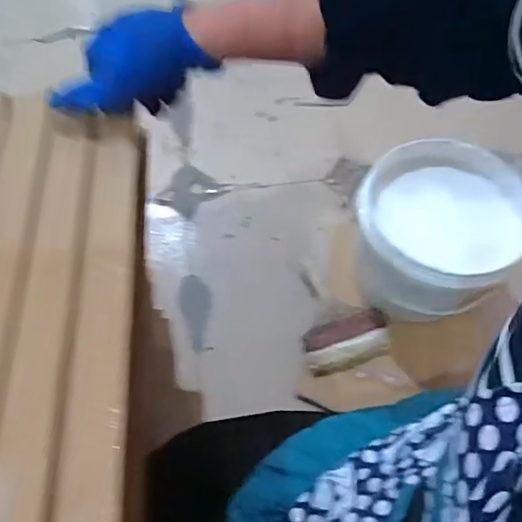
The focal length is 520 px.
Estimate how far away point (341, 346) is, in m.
0.778
